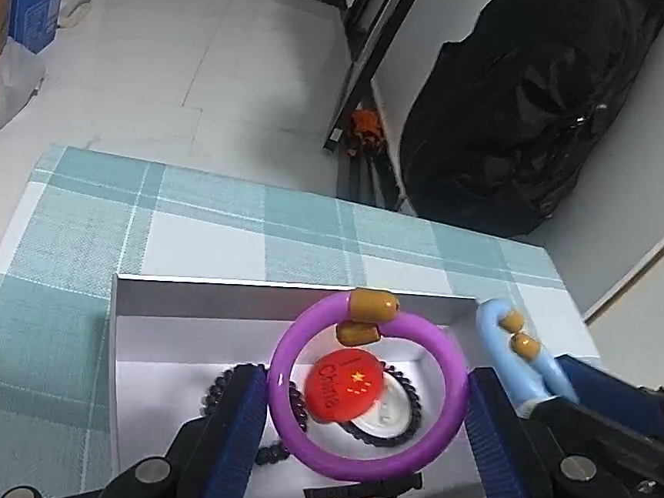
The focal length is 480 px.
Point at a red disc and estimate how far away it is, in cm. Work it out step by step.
Pixel: (344, 386)
Edges: (305, 385), (384, 385)
Span in pixels = 384 - 305 = 79 px
True span ≈ 4.0 cm
Depth = focal length * true span / span in pixels = 480 * 4.0 / 79 = 24.3 cm
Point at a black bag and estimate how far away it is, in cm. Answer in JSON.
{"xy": [515, 105], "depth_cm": 50.2}
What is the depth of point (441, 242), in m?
0.386
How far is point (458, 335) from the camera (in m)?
0.256
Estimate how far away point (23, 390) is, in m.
0.166
